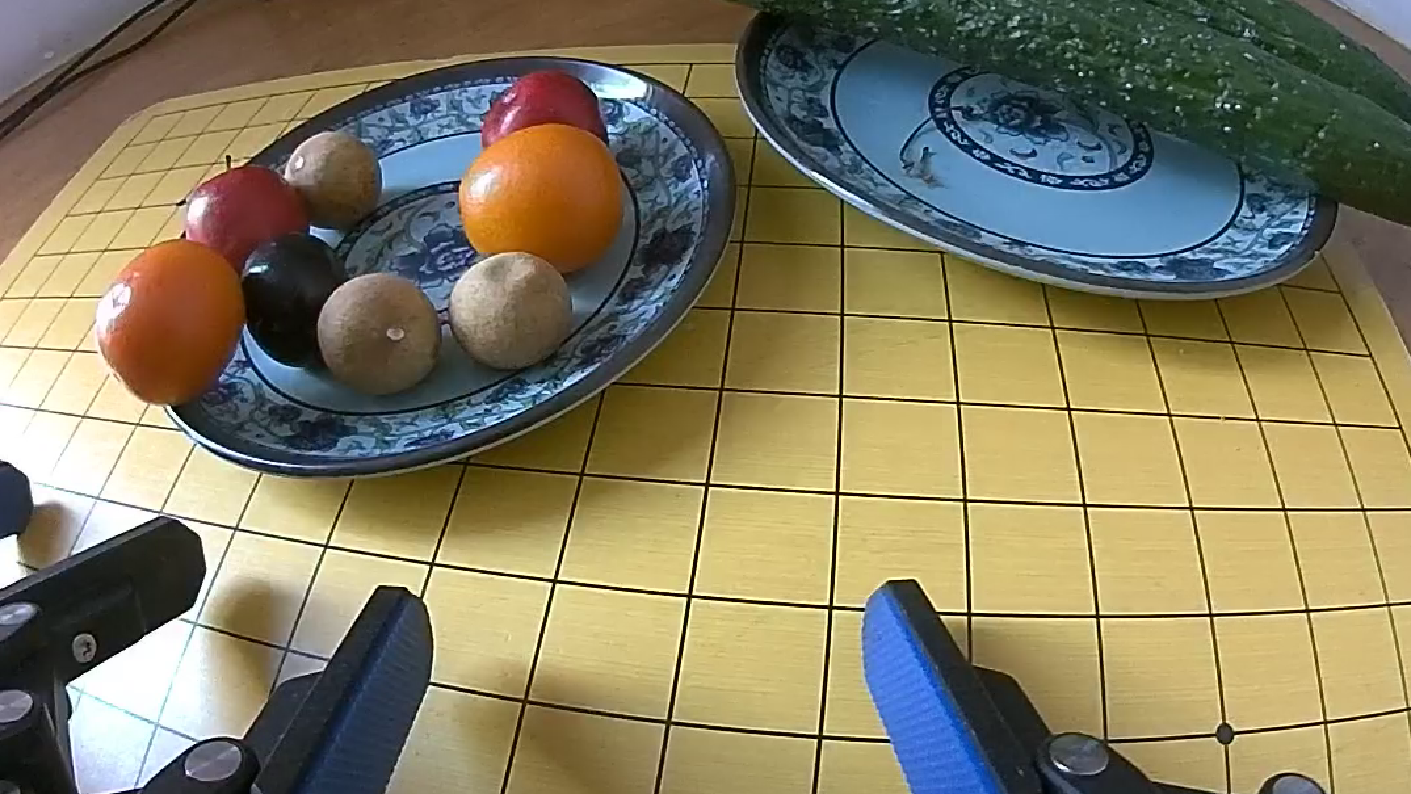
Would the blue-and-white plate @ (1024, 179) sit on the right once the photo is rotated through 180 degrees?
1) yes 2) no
2
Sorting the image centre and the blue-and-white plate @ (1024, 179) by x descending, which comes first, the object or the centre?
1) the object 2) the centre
1
